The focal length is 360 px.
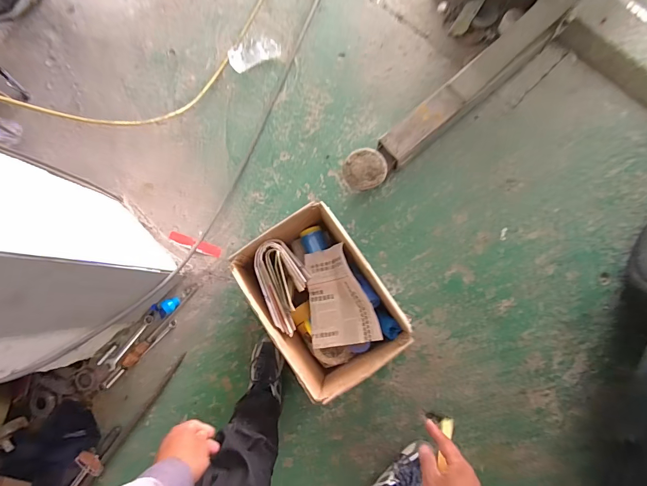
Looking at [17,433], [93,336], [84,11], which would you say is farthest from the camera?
[84,11]

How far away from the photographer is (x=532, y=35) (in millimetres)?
1079

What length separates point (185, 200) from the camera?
4.102 feet

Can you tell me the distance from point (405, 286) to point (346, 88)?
71.6 cm

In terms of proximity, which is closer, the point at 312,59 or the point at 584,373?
the point at 584,373

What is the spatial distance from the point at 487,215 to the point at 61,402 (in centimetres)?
154.2

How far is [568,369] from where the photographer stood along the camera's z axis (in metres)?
1.11

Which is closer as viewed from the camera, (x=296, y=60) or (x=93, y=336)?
(x=93, y=336)

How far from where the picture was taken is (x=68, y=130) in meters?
1.35

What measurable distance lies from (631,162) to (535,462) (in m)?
0.98

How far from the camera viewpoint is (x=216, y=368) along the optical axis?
1177mm

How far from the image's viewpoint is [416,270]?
3.867 ft

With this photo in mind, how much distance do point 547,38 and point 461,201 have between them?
56.8 centimetres

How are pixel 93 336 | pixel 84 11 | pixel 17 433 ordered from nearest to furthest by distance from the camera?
pixel 93 336 < pixel 17 433 < pixel 84 11

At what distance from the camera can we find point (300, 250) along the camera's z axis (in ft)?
3.50

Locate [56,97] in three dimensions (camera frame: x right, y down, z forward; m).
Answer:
(-0.986, -0.535, 1.330)

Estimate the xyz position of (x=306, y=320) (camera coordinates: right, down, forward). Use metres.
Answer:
(-0.050, 0.223, 1.039)

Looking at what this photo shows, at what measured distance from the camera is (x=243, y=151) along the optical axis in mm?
1264

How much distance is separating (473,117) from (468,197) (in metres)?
0.28

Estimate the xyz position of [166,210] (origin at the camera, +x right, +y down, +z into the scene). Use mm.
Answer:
(-550, -113, 1259)

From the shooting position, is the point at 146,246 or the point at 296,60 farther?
the point at 296,60

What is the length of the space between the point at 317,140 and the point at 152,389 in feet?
3.26

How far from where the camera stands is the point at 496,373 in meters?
1.12
